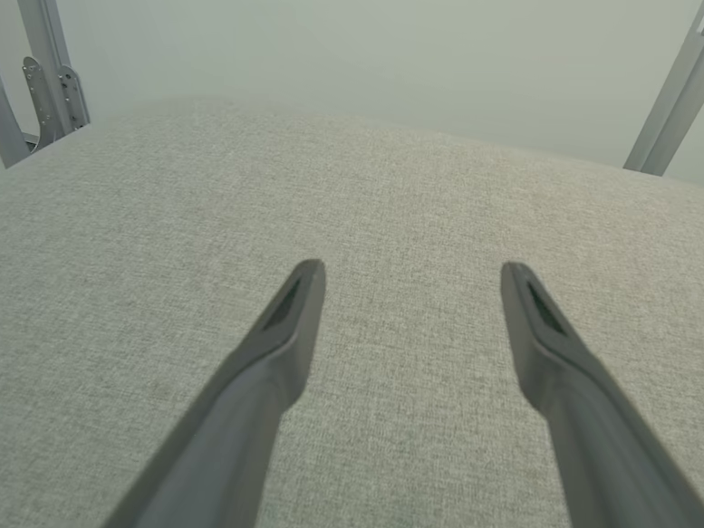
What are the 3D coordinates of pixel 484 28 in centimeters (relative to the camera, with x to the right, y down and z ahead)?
(19.3, -34.6, 61.6)

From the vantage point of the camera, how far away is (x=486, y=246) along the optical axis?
0.269 metres

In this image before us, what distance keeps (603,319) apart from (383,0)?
1.907ft

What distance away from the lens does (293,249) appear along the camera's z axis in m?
0.256

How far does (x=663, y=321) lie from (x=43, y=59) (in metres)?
0.984

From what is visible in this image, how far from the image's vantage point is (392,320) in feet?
0.721

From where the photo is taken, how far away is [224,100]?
0.443 metres

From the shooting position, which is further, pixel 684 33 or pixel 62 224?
pixel 684 33

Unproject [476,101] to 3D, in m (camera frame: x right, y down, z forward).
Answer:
(0.198, -0.260, 0.680)

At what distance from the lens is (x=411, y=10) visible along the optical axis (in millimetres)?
624

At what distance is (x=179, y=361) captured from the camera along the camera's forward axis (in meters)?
0.198

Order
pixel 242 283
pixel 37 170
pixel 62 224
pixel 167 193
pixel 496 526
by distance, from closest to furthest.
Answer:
1. pixel 496 526
2. pixel 242 283
3. pixel 62 224
4. pixel 167 193
5. pixel 37 170

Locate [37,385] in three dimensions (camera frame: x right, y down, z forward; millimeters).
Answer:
(-127, 49, 187)

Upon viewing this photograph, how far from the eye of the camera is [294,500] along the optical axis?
160mm

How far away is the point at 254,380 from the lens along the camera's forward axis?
76 millimetres

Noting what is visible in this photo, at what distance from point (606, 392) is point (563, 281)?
20.2 cm

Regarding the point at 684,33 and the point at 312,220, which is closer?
the point at 312,220

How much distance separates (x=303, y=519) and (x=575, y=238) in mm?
236

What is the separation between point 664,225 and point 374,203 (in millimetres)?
221

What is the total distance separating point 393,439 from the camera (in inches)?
6.92

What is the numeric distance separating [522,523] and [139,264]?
215 mm

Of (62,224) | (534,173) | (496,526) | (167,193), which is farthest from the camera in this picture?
(534,173)

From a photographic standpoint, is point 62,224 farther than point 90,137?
No
